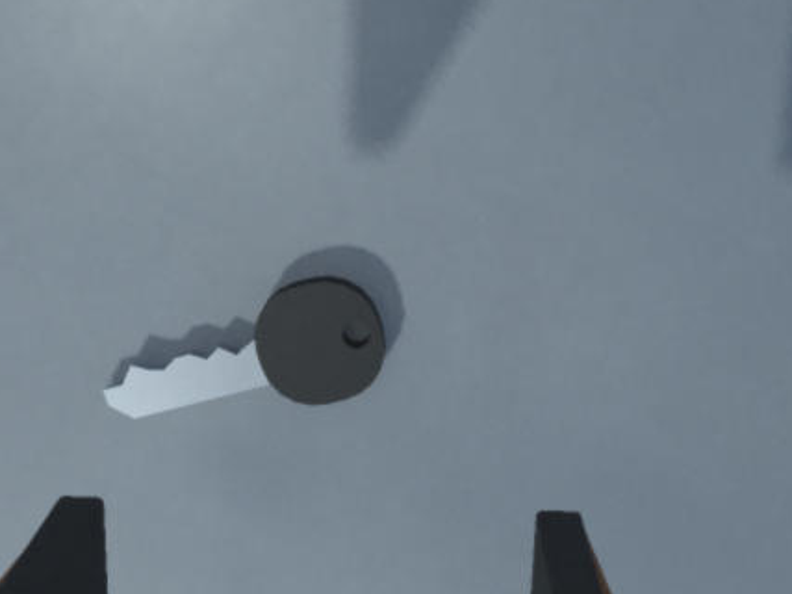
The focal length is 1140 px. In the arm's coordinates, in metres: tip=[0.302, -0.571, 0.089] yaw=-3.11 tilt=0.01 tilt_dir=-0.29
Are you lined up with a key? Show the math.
Key: at (277, 355)
Where the gripper would land: (344, 446)
Error right in the image ≈ -0.009 m
Error up in the image ≈ 0.016 m
Image right, in the arm's axes = (cos(yaw), sin(yaw)) = (cos(-3.11), sin(-3.11)) = (-1.000, -0.032)
Image up, in the arm's axes = (-sin(yaw), cos(yaw)) = (0.032, -1.000)
Move = error right × image right + error up × image up = -0.009 × (-1.000, -0.032) + 0.016 × (0.032, -1.000) = (0.010, -0.016) m
Goal = tip + move = (0.302, -0.571) + (0.010, -0.016) = (0.312, -0.587) m
Length of the move = √(0.010² + (-0.016)²) = 0.019 m
Lined up (within 0.02 m)? 0.019 < 0.02, so yes
